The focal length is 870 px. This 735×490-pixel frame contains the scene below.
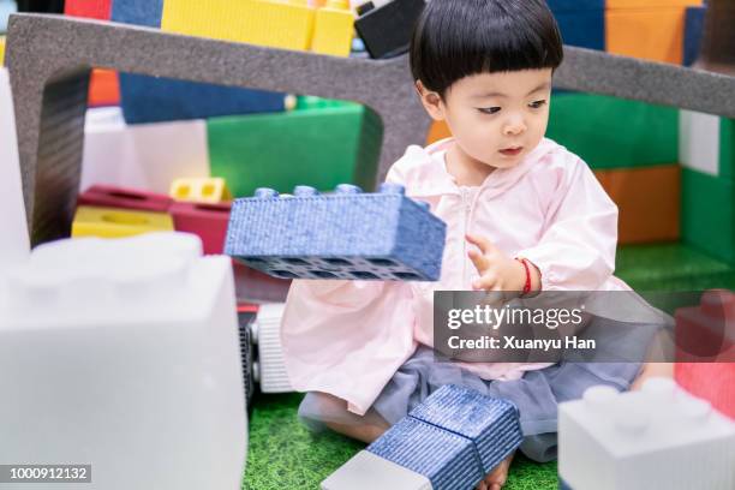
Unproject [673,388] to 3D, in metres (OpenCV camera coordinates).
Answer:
(0.22, 0.10, 0.63)

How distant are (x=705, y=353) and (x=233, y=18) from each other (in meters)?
0.79

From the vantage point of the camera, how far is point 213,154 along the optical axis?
71.1 inches

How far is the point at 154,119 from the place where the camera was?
5.85 feet

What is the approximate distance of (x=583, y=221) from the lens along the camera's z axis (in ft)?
3.07

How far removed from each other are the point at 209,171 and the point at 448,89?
96 centimetres

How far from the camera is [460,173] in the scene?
103 cm

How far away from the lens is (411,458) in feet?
2.68

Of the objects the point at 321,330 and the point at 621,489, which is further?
the point at 321,330

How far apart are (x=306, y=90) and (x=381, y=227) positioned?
63 centimetres

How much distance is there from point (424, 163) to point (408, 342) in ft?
0.70

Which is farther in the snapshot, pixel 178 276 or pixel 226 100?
pixel 226 100

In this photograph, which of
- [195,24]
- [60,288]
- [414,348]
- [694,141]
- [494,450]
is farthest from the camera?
[694,141]

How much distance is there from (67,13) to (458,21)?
0.69 m

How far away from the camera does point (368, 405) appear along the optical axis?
0.95 metres

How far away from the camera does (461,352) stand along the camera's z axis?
0.99 m

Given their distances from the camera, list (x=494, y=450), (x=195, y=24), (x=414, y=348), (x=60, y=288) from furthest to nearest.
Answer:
(x=195, y=24), (x=414, y=348), (x=494, y=450), (x=60, y=288)

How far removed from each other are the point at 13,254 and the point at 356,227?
0.30m

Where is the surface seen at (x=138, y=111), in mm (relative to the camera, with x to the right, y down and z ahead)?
(-467, -273, 1771)

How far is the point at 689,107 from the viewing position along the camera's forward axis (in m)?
1.27

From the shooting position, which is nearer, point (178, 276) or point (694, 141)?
point (178, 276)

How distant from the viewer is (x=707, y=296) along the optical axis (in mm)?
1151

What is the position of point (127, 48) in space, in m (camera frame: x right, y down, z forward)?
(-0.34, -0.28, 1.24)
